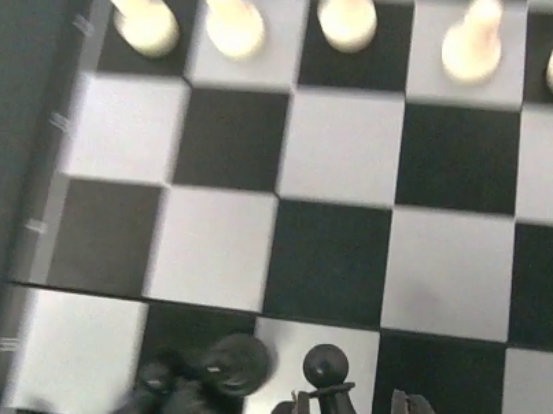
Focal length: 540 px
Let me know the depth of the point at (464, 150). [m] 0.141
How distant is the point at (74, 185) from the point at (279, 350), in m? 0.075
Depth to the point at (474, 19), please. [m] 0.129
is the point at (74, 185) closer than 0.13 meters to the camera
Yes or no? No
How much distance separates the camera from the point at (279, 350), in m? 0.136
